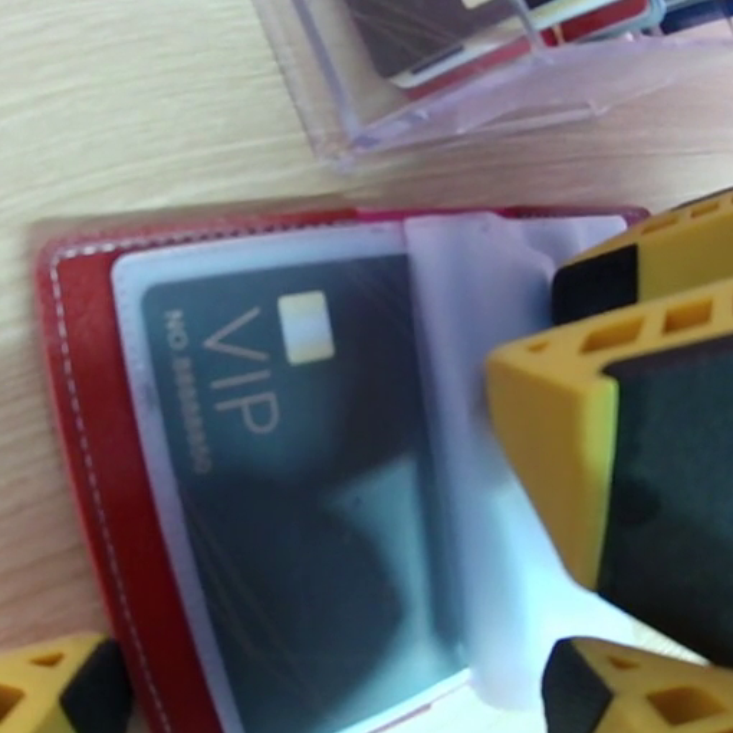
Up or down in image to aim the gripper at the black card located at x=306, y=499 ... up
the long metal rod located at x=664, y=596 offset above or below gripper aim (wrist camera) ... long metal rod not visible
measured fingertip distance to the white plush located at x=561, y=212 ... can't see any white plush
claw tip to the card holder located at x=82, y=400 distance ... 60 mm
